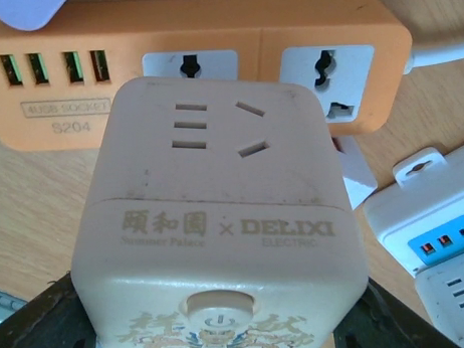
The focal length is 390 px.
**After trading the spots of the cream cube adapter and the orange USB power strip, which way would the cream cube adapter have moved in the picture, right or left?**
left

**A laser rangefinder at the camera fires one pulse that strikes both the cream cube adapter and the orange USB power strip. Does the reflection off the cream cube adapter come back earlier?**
yes

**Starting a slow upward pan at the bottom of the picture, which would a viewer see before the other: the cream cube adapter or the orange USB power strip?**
the cream cube adapter

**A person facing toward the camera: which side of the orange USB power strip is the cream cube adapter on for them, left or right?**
left

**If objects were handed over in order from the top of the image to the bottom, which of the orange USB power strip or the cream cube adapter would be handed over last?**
the cream cube adapter

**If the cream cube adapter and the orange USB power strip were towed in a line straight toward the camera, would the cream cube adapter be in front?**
yes

